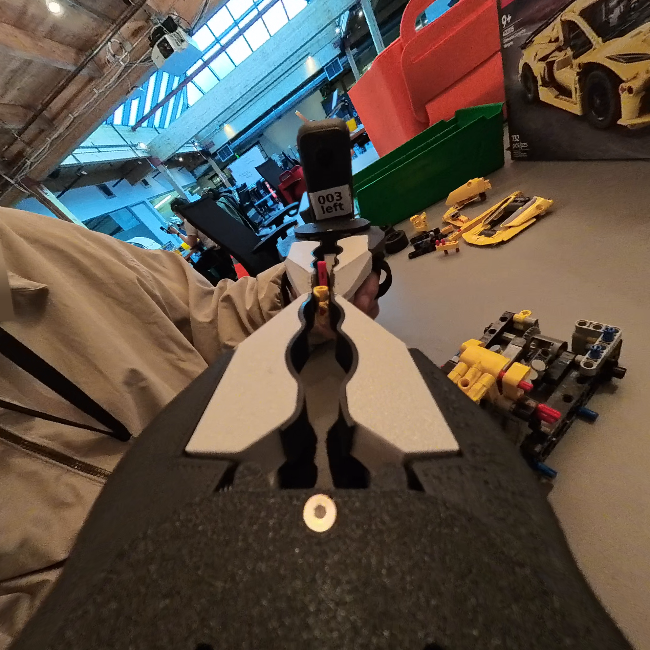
[request] depth from camera for the green bin at pixel 429,176
Give it in millimeters.
[reply] 525
[request] Is the distance from the camera to the yellow connector at pixel 321,294 greater than the distance to pixel 36,577? Write 1 for yes and 0 for no.
[reply] 0
[request] camera to the tall printed box at pixel 580,77 longer than camera to pixel 7,520? Write 1 for yes and 0 for no.
[reply] 1
[request] Between pixel 623,493 and pixel 169,60, how much farther out is the latter? Give it in millimeters.
[reply] 3377
[request] Given pixel 248,250 and pixel 556,437, return the one farther from the camera.
[reply] pixel 248,250
[request] How far from the camera would you say pixel 369,345 is? Give it in millimeters.
[reply] 97
[request] Say how far pixel 623,493 is from the green bin at pixel 429,176. Give it in millimeters.
[reply] 537
